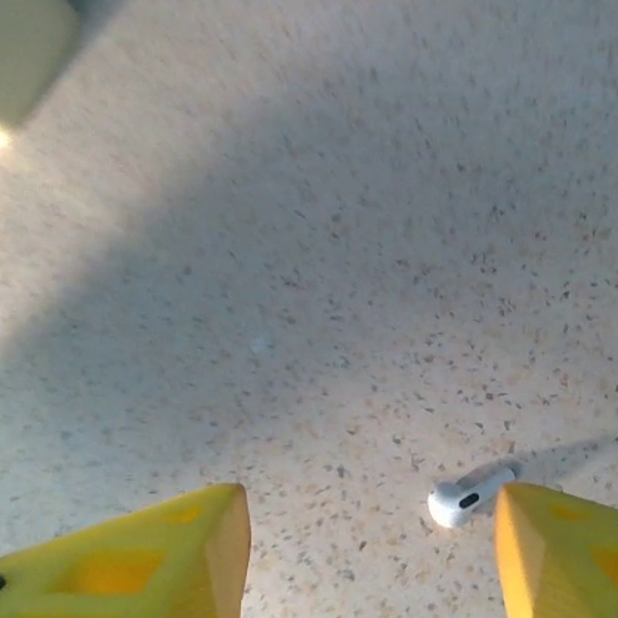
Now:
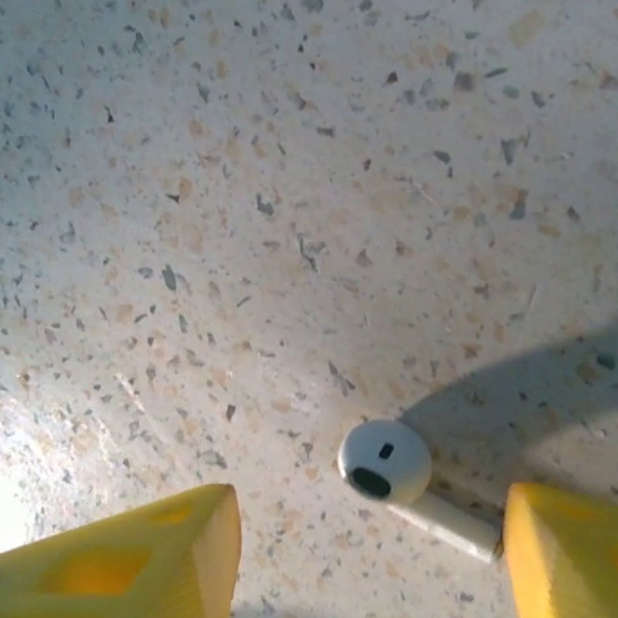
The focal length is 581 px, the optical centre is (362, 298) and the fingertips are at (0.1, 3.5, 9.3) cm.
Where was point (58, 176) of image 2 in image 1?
[289, 417]
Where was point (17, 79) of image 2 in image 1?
[278, 370]
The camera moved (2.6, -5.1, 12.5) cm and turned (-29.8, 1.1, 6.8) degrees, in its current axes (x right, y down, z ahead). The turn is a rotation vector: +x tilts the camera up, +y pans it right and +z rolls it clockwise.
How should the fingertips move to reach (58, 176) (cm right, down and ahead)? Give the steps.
In image 1: (289, 417)
Lens distortion: small
With the camera's turn undone = (289, 417) rotated by (29.8, -1.1, -6.8) degrees = (272, 116)
Disparity in x = 272 - 58 = 214 px
Pixels from centre = 272 - 362 = -90 px
Depth = (focal length · move right - pixels from centre · move ahead) / disparity = (581 · 2.6 - (-90) · 12.5) / 214 = (1510.6 - (-1125)) / 214 = 2635.6 / 214 = 12.3 cm
Right of the camera = (x - centre x) · depth / focal length = (58 - 362) · 12.3 / 581 = -6.4 cm
Down from the camera = (y - centre y) · depth / focal length = (176 - 298) · 12.3 / 581 = -2.6 cm
From the fingertips = (right, down, depth) - fingertips = (-6.4, -2.6, 12.3) - (0.1, 3.5, 9.3) = (-6.5, -6.1, 3.0) cm
Would closing now pinch that exact spot? no
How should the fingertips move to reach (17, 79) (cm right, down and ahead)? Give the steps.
In image 1: (278, 370)
Lens distortion: small
With the camera's turn undone = (278, 370) rotated by (29.8, -1.1, -6.8) degrees = (251, 67)
Disparity in x = 251 - 17 = 234 px
Pixels from centre = 251 - 362 = -111 px
Depth = (focal length · move right - pixels from centre · move ahead) / disparity = (581 · 2.6 - (-111) · 12.5) / 234 = (1510.6 - (-1387.5)) / 234 = 2898.1 / 234 = 12.4 cm
Right of the camera ≈ -7.5 cm
Down from the camera ≈ -4.8 cm
From the fingertips = (right, down, depth) - fingertips = (-7.5, -4.8, 12.4) - (0.1, 3.5, 9.3) = (-7.6, -8.3, 3.1) cm
Would closing now pinch that exact spot? no
